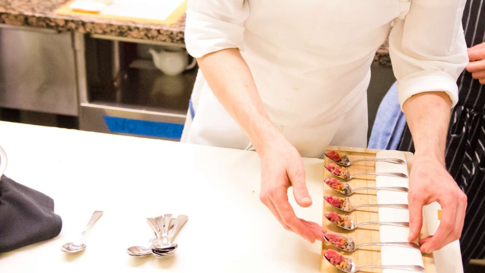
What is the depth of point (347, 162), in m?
1.42
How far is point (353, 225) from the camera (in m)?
1.22
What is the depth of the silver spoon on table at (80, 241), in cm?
114.4
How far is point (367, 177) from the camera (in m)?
1.36
